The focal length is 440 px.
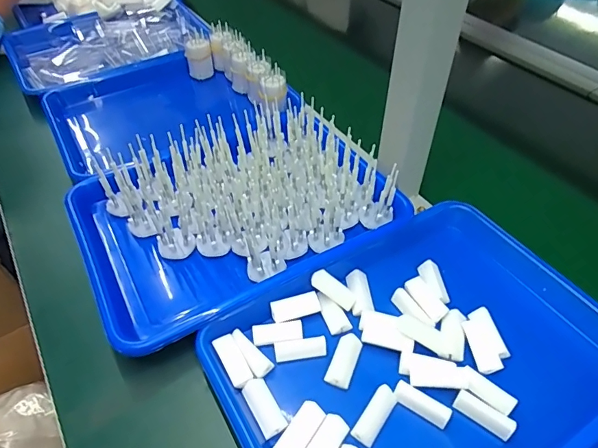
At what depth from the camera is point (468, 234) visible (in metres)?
0.477

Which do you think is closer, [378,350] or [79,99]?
[378,350]

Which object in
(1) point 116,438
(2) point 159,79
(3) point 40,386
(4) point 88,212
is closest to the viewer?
(1) point 116,438

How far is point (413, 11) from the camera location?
0.377 m

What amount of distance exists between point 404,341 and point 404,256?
4.57 inches

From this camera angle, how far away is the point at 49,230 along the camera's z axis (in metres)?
0.552

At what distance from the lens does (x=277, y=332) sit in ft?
1.309

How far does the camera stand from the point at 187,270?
1.516 ft

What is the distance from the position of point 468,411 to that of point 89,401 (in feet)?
1.033

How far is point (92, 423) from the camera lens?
1.185 feet

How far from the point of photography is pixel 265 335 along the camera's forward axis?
0.398 m

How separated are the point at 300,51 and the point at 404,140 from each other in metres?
0.786

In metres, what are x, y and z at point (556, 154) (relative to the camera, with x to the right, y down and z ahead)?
(0.668, -0.181, 1.131)

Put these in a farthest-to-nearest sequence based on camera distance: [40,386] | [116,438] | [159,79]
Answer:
[159,79] > [40,386] > [116,438]

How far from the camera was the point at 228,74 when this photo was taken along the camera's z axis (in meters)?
0.727

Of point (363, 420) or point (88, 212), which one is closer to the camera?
point (363, 420)

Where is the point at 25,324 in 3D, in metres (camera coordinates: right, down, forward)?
(-0.411, 0.152, 0.659)

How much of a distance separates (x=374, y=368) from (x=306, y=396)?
0.209 ft

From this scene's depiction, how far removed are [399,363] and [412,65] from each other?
0.273 metres

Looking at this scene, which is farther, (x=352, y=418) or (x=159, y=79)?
(x=159, y=79)

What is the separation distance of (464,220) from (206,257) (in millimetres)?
283

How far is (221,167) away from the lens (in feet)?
1.699

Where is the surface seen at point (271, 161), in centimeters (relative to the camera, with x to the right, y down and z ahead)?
(-3.5, -8.1, 57.2)
